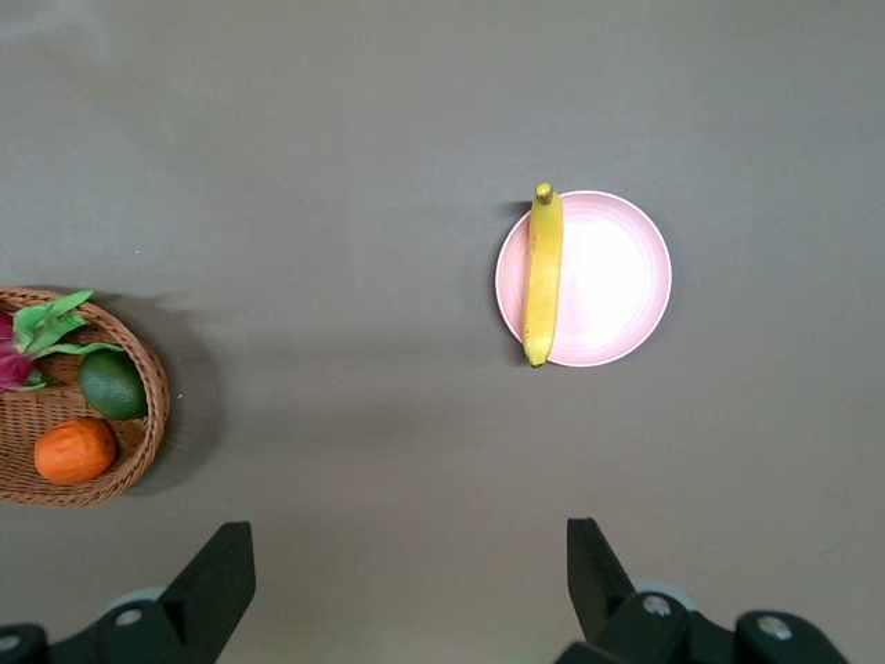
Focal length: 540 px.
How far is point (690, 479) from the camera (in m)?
0.649
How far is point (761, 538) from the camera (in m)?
0.656
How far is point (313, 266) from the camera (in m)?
0.629
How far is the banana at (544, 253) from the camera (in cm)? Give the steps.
True span: about 18.9 cm
Edge pixels: (538, 366), (549, 183)
Span in the image = sqrt((549 - 538)^2 + (366 - 183)^2) = 183 px
Distance = focal length * true span / span in the image = 540 * 18.9 / 183 = 55.8 cm
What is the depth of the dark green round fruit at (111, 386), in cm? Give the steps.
True span: about 7.9 cm
Edge pixels: (102, 349), (119, 419)
Span in the image = sqrt((119 - 102)^2 + (419 - 349)^2) = 72 px
Distance = focal length * true span / span in the image = 540 * 7.9 / 72 = 59.2 cm
